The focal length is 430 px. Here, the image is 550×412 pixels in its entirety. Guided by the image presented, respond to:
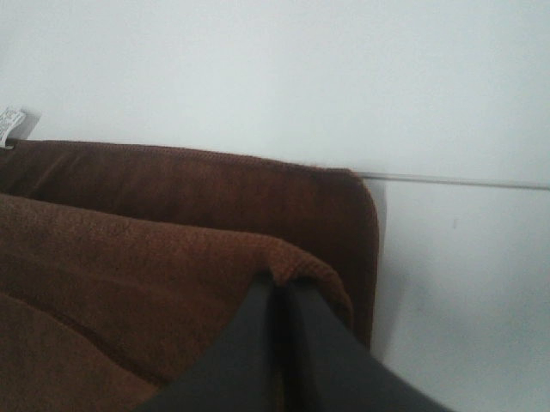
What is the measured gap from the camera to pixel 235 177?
206 mm

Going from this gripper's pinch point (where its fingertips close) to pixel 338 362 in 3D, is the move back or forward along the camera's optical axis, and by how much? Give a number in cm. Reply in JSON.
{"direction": "back", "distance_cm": 4.6}

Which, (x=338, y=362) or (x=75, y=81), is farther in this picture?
(x=75, y=81)

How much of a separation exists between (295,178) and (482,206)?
0.080 m

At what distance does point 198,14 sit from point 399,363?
0.220m

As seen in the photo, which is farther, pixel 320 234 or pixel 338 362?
pixel 320 234

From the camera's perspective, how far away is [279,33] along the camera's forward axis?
0.788 ft

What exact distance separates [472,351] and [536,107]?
104 millimetres

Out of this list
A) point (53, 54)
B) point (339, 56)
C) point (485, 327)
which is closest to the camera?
point (485, 327)

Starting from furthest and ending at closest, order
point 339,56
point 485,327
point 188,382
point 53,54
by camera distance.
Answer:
1. point 53,54
2. point 339,56
3. point 485,327
4. point 188,382

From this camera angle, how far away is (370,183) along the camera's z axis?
0.199 meters

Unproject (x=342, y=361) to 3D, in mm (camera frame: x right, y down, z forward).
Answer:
(12, 29, 74)

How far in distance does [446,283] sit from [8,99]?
287 millimetres

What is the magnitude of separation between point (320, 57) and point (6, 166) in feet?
0.626

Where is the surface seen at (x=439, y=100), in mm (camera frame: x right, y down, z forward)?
(75, -42, 199)

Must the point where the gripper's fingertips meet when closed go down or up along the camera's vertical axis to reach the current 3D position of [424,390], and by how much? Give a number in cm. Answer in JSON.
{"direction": "down", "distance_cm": 4.5}

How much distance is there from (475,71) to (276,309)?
0.509 ft

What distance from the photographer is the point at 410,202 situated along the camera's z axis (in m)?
0.192

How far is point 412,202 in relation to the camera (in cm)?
19.1

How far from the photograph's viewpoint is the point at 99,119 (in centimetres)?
25.5

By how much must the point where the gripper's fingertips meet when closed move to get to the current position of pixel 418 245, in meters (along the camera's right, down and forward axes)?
(0.062, -0.008, 0.065)

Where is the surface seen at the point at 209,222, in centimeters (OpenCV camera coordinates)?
(-3.1, 1.5, 20.3)

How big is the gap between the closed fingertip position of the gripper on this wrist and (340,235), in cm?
6.8

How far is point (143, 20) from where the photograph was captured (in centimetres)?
27.3

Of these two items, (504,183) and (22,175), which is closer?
(504,183)

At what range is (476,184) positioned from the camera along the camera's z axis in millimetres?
184

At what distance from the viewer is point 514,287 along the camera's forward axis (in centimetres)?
16.8
